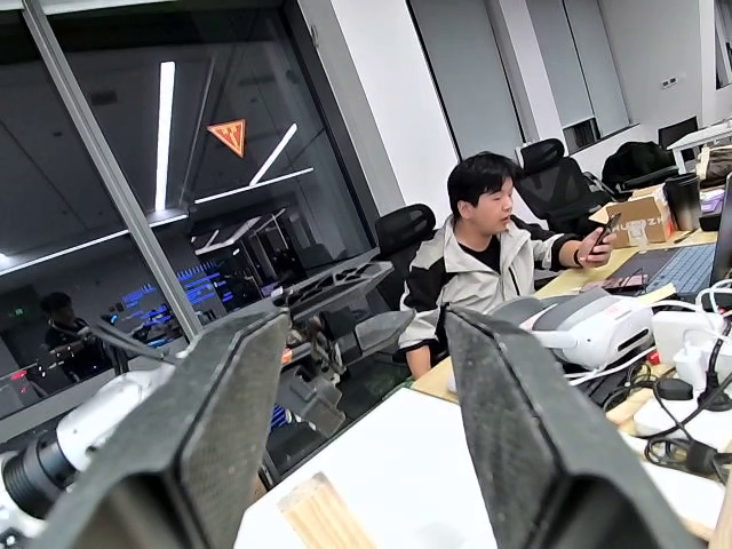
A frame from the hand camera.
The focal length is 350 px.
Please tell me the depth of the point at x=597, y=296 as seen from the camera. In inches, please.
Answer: 23.5 inches
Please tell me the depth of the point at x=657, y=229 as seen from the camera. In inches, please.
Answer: 42.2 inches
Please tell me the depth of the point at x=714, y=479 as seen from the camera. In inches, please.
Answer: 14.1 inches
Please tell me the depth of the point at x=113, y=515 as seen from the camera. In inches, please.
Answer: 1.9 inches
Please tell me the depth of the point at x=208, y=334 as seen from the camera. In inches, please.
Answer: 3.0 inches
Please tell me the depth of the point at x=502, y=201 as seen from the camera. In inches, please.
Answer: 42.4 inches
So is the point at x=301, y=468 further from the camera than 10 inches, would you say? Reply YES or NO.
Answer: YES
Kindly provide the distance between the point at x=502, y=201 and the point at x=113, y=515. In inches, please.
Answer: 46.2 inches
